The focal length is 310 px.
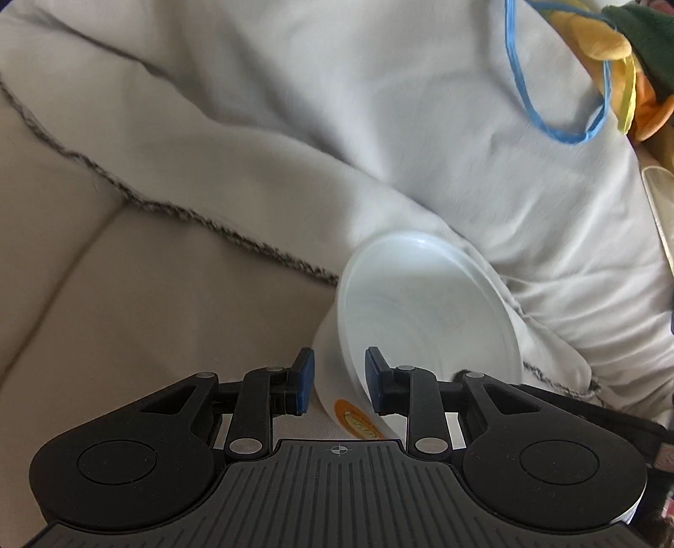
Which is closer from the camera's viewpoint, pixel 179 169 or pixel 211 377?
pixel 211 377

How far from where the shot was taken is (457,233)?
0.341m

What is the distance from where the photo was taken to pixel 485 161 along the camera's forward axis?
273 mm

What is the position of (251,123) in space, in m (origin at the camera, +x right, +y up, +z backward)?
(-0.084, 0.149, -0.270)

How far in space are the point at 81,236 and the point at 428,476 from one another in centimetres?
24.6

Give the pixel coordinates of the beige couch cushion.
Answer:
(126, 295)

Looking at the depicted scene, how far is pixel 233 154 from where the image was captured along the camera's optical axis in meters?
0.231

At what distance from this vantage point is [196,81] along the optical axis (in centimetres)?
25.1

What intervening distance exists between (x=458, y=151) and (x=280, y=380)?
27.1 centimetres

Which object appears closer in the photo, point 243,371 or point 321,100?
point 243,371

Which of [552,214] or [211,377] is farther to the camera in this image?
[552,214]

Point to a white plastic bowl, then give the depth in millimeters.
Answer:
(425, 312), 176 millimeters

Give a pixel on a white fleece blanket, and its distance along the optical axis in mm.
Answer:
[379, 127], 274 mm

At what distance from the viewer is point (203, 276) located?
19.6cm

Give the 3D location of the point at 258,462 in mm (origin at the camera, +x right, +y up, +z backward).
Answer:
(-16, -37, -54)

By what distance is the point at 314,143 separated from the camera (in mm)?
281

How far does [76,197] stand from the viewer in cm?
17.1

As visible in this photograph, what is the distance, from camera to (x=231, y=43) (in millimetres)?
210

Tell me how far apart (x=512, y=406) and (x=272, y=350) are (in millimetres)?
156

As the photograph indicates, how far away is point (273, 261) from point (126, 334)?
118mm
